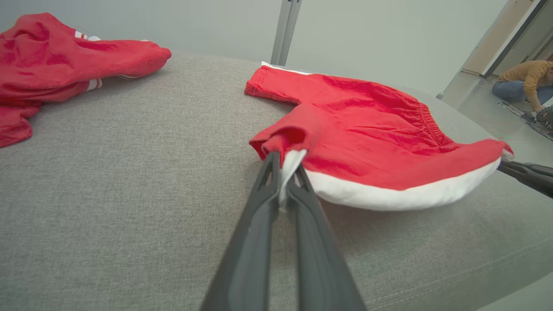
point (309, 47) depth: 77.2 centimetres
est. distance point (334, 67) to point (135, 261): 87.6 centimetres
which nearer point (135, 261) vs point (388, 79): point (135, 261)
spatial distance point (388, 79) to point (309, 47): 41.8 centimetres
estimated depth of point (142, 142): 20.4 centimetres
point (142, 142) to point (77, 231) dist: 9.0 centimetres
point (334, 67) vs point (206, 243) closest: point (206, 243)
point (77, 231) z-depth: 14.3 centimetres
